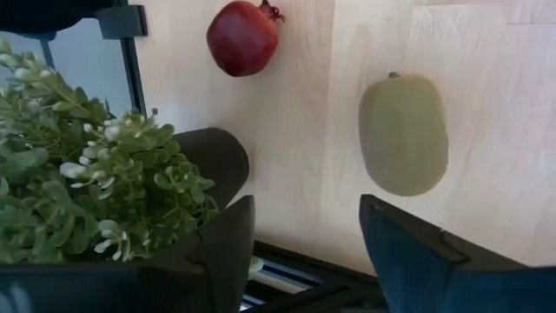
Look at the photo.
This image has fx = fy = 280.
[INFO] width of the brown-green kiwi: 46 millimeters.
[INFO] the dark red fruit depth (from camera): 174 millimeters.
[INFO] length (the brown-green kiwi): 70 millimeters.
